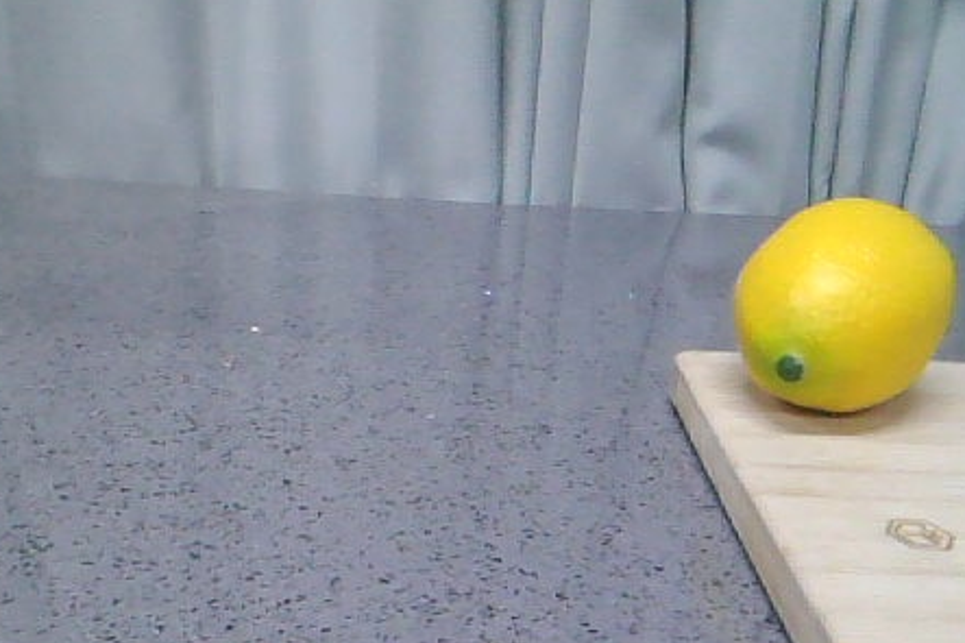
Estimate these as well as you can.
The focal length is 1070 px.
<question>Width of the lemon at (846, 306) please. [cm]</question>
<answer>6.7</answer>
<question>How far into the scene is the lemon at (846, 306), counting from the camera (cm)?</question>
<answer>32.6</answer>
